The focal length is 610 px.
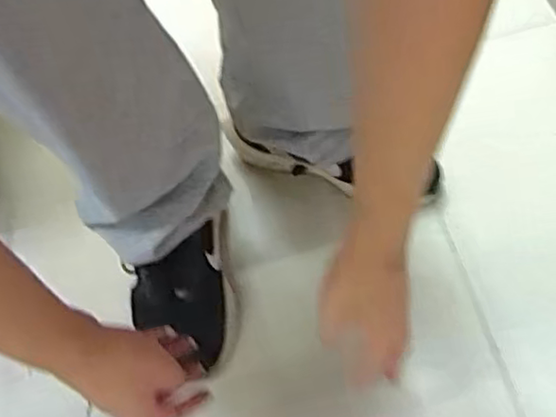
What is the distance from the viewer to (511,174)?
0.800 metres

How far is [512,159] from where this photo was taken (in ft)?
2.666

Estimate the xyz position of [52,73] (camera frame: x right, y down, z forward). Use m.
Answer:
(-0.138, -0.083, 0.446)

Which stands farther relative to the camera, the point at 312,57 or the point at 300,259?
the point at 300,259

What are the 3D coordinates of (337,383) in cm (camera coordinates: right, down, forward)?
(7.2, 21.3, 73.2)

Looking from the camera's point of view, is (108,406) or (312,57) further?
(312,57)

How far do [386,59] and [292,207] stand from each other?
51.0 centimetres

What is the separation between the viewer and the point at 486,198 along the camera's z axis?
78.3cm

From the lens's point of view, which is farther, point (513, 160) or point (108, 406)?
point (513, 160)

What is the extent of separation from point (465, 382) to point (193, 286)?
12.72 inches

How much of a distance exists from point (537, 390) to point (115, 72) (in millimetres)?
506

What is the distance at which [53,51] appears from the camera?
0.442m

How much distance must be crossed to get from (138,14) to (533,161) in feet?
1.742

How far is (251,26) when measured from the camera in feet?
2.243

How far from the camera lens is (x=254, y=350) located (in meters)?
0.768

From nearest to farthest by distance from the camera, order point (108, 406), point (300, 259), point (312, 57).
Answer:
1. point (108, 406)
2. point (312, 57)
3. point (300, 259)

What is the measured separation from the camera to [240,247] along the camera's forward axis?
0.818 m

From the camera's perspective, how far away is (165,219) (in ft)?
2.118

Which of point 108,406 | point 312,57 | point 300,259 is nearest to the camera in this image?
point 108,406

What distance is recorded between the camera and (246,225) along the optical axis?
0.826 m

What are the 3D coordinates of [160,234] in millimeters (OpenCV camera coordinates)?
(-113, 30, 658)

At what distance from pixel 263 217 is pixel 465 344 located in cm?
31.6

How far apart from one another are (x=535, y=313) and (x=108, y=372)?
48.1 cm
